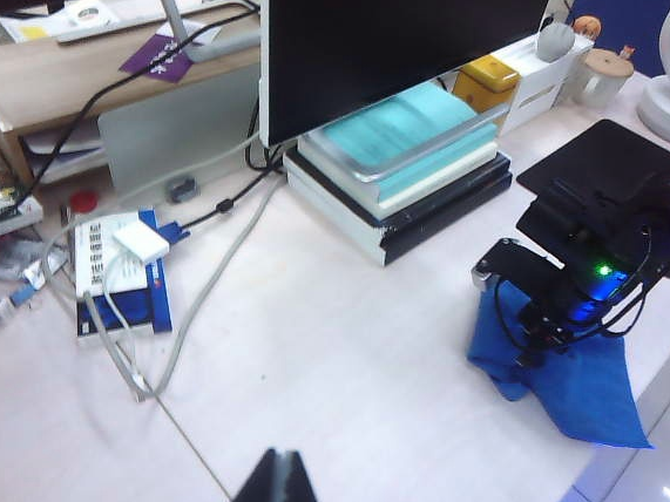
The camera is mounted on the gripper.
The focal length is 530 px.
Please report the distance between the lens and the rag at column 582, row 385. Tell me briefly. The distance between the lens and the rag at column 582, row 385 is 0.580 meters.
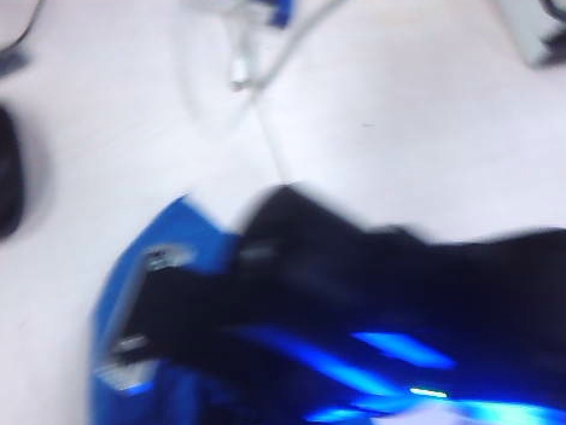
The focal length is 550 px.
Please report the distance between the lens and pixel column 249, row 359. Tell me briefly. The distance between the lens and pixel column 249, row 359 is 0.263 meters.
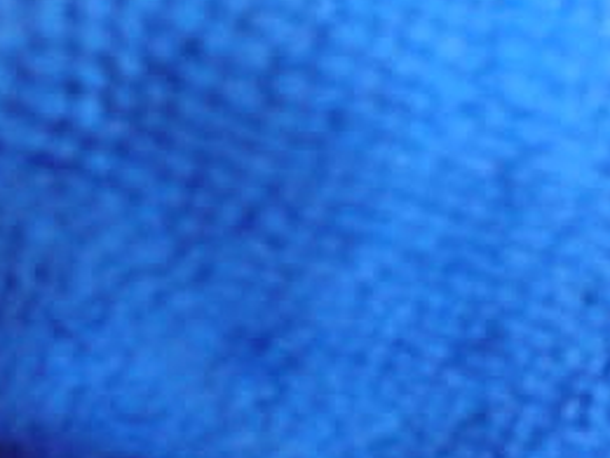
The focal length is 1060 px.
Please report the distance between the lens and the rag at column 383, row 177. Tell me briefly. The distance between the lens and the rag at column 383, row 177 is 0.089 meters.
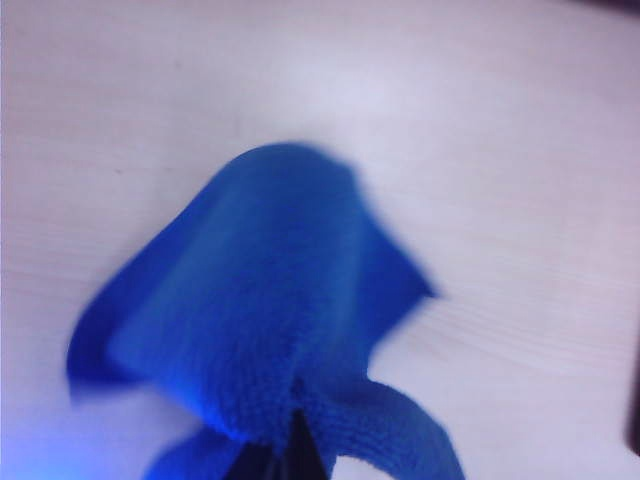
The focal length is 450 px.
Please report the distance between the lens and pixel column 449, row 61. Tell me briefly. The distance between the lens and pixel column 449, row 61 is 0.260 meters.
